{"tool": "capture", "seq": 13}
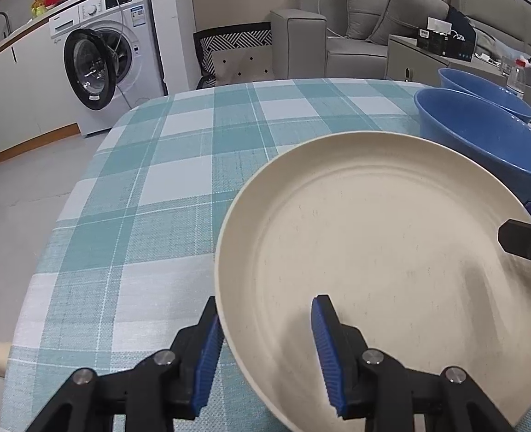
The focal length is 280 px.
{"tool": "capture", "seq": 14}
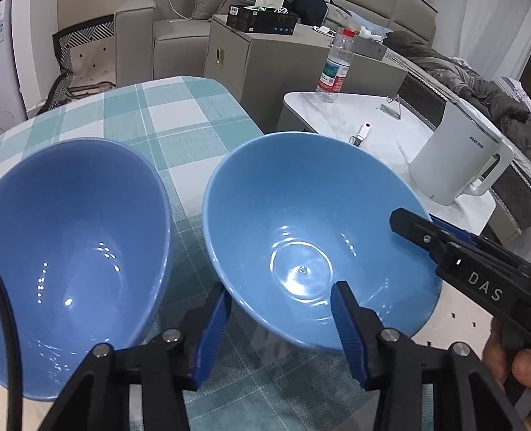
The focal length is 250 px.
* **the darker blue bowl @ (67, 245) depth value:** 162 mm
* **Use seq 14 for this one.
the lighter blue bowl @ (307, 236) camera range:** 214 mm
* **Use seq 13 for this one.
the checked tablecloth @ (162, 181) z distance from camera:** 288 mm
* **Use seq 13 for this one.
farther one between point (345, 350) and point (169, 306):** Point (169, 306)
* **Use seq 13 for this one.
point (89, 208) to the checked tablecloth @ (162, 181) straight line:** 88 mm
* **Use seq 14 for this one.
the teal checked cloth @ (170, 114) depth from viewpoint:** 326 mm
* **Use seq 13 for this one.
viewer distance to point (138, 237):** 230 mm
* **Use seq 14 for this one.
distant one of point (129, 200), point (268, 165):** Point (268, 165)
